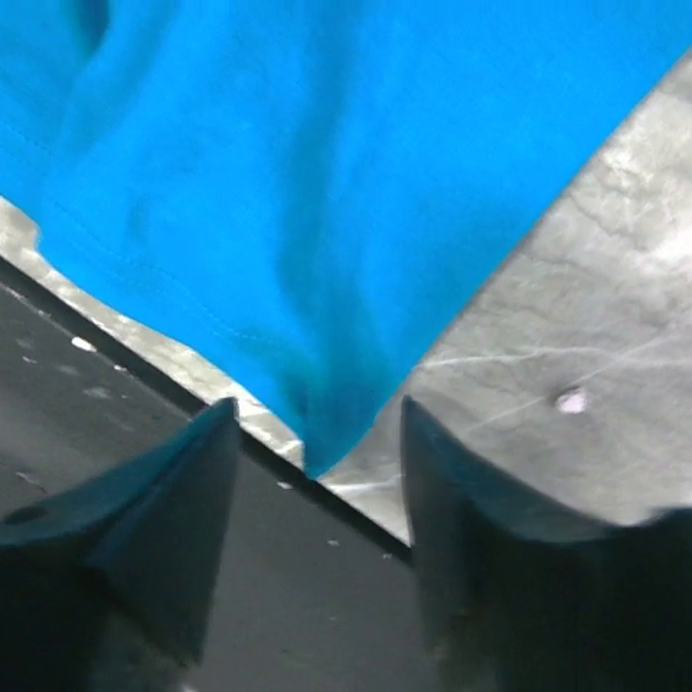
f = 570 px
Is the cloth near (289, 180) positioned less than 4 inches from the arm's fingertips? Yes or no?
Yes.

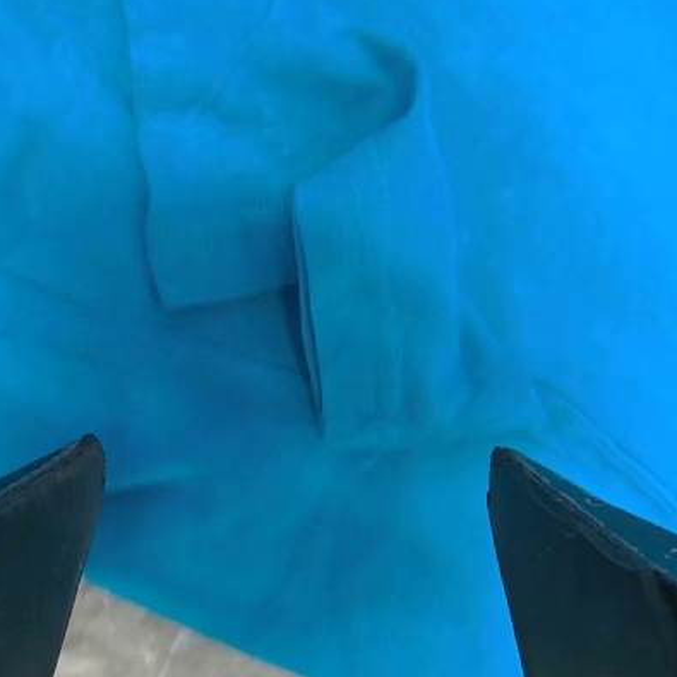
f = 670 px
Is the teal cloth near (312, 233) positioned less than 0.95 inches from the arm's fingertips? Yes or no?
No.

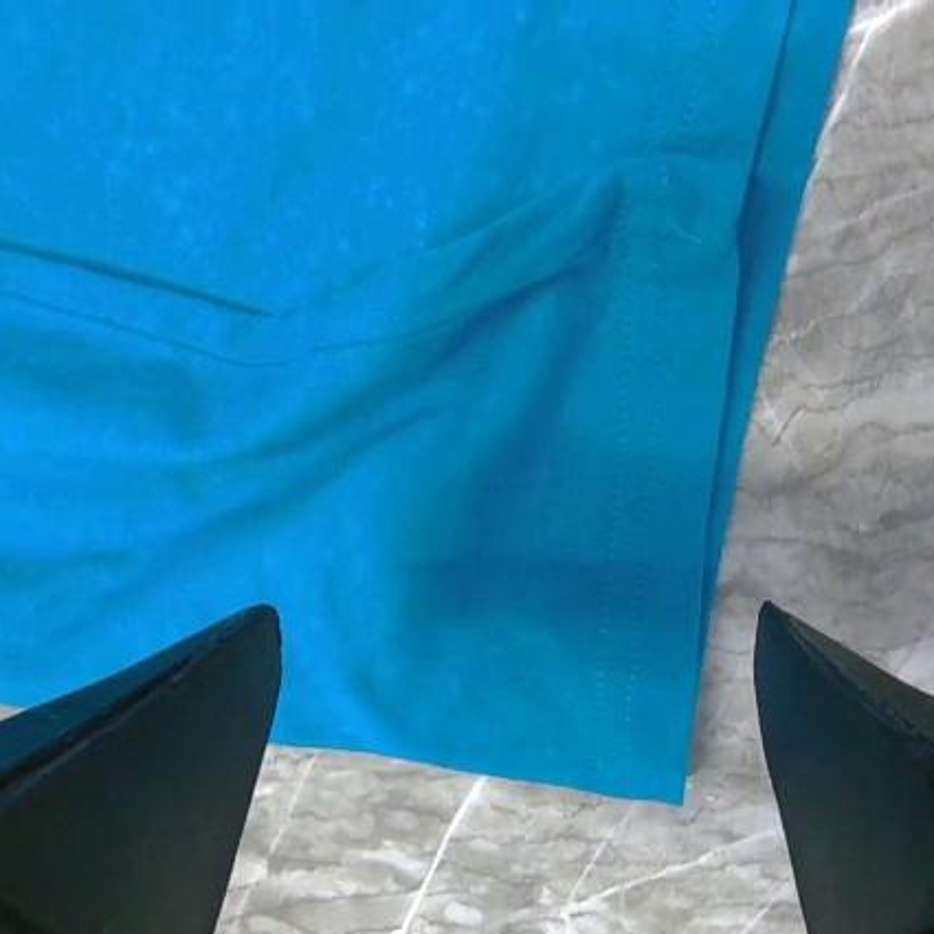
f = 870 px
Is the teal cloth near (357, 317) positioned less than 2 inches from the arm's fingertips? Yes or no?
No.

